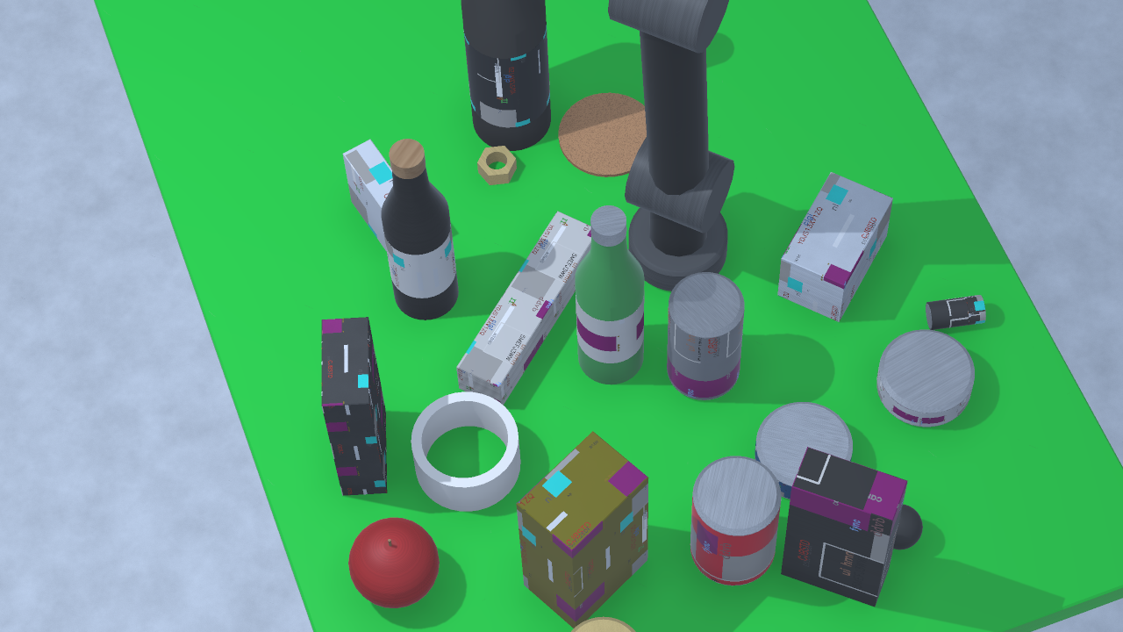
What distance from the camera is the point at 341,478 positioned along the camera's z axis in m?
2.173

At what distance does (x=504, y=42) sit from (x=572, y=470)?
0.428 meters

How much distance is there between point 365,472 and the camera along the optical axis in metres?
2.165

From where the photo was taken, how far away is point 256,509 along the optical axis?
305.7cm

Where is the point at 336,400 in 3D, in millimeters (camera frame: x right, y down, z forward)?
(-187, 70, 2057)

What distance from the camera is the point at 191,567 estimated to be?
9.909 feet

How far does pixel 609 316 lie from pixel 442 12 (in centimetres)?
46.9

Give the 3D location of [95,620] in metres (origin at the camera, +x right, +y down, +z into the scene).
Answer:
(-0.561, 0.366, 2.989)

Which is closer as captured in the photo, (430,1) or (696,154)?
(696,154)

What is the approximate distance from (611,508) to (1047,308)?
1.310 metres

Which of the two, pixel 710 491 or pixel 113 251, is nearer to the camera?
pixel 710 491

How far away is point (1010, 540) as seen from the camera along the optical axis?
2.164 m

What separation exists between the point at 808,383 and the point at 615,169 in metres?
0.288

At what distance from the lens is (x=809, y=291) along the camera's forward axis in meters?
2.260

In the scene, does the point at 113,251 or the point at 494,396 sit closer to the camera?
the point at 494,396

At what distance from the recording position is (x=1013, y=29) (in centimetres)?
339.3

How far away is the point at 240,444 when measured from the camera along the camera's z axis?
310.3 centimetres
